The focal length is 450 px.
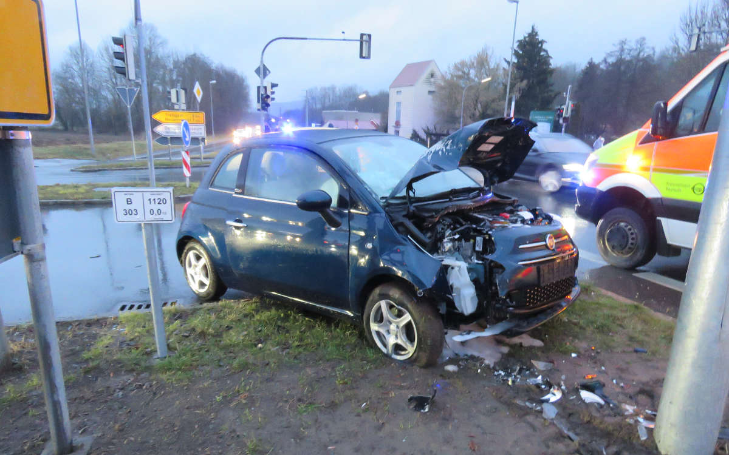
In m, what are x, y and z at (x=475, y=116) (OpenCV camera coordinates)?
(13.06, -12.99, 52.62)

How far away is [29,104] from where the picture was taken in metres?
2.02

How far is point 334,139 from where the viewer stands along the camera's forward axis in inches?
167

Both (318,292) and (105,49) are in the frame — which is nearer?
(318,292)

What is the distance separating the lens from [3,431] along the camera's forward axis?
2754 millimetres

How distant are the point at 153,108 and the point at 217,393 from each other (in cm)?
6787

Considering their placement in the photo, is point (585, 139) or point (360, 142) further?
point (585, 139)

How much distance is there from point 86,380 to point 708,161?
20.7ft

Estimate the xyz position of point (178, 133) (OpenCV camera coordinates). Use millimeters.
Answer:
(-5422, -2742, 13125)

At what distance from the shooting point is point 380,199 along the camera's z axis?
11.9ft

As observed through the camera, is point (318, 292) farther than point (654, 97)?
No

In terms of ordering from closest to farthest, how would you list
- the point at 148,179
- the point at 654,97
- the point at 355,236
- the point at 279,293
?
the point at 355,236, the point at 279,293, the point at 148,179, the point at 654,97

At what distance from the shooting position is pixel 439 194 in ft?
13.2

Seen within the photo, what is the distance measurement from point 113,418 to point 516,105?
184 ft

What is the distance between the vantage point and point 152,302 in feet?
11.6

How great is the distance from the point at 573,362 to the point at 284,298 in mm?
2505

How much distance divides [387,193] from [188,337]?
219 cm

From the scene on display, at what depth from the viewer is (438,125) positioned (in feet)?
190

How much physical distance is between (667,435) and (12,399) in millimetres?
4110

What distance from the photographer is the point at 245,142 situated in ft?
15.3

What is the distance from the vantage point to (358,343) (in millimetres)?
3838

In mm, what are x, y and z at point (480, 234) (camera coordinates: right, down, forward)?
(895, 54, 3473)

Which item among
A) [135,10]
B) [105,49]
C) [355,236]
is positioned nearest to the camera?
[355,236]
